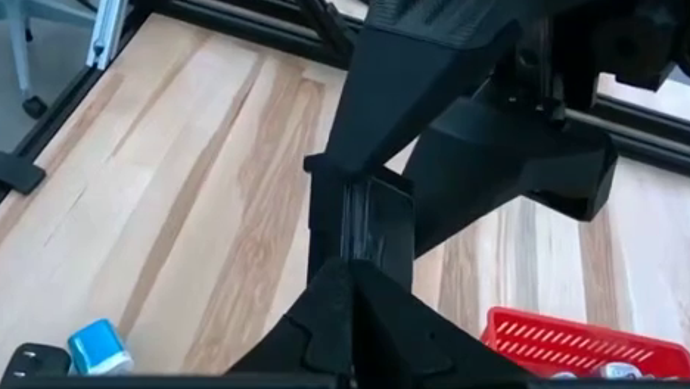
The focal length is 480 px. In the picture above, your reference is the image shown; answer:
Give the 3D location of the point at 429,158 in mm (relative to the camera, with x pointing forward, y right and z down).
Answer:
(159, 27, -12)

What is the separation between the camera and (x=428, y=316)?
78 millimetres

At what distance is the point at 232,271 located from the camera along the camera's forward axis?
0.374 m

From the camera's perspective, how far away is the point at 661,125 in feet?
1.906

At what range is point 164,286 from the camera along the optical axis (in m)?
0.353

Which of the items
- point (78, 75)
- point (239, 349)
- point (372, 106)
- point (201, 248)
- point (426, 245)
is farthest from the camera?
point (78, 75)

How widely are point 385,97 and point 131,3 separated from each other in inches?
20.07

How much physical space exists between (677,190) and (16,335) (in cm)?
64.1

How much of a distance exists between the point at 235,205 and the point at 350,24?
0.269 m

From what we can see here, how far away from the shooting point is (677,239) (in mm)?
507

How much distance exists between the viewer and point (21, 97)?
138.3cm

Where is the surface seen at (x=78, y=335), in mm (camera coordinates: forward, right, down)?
(292, -170, 90)

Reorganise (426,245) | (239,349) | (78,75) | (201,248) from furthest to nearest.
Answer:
(78,75), (201,248), (239,349), (426,245)

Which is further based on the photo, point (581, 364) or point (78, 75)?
point (78, 75)

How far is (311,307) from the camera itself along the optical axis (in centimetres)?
7.9

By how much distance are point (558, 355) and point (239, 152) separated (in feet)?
1.029

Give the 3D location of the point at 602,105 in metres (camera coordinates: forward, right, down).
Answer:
(0.575, 0.294, -0.102)

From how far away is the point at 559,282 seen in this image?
443 millimetres

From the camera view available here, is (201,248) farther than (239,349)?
Yes

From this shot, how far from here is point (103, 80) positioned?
455 millimetres

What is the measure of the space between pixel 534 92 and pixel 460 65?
0.071 m
